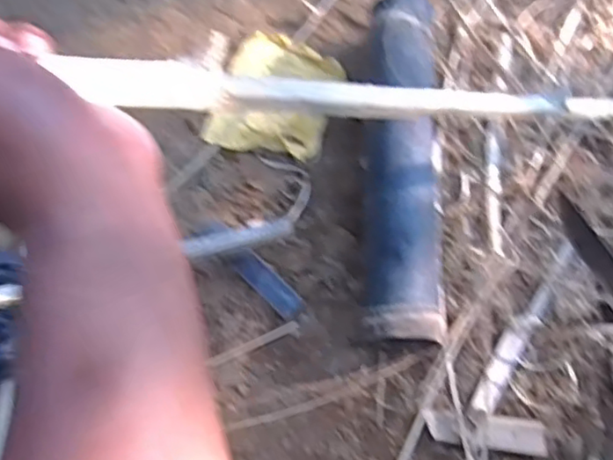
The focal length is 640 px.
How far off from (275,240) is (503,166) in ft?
1.029

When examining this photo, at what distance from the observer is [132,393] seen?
0.745 ft

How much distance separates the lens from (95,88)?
289mm

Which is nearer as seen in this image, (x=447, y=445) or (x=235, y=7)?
(x=447, y=445)

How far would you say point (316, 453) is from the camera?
749 millimetres

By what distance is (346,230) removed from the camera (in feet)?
2.776

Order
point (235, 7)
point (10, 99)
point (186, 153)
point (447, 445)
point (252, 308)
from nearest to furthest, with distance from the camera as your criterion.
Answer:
1. point (10, 99)
2. point (447, 445)
3. point (252, 308)
4. point (186, 153)
5. point (235, 7)

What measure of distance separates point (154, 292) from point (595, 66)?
86.0 centimetres

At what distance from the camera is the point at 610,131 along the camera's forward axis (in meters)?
0.851

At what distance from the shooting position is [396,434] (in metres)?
0.756

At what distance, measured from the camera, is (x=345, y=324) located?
0.809 metres

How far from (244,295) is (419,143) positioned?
293mm

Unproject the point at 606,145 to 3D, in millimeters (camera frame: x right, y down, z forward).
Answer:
(418, -117, 852)

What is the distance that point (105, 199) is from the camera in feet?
0.784

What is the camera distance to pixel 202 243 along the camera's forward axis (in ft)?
2.621

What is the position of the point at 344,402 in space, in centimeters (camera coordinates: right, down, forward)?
(4.8, 20.9, 77.1)

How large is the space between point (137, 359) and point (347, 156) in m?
0.702

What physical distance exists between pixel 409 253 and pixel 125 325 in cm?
54.0

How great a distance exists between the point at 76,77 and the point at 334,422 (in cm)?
57.7

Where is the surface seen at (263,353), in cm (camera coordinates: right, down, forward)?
(-5.0, 15.2, 79.3)

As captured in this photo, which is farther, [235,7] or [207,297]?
[235,7]

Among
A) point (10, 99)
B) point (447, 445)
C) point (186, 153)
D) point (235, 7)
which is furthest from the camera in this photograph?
point (235, 7)

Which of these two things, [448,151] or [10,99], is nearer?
[10,99]
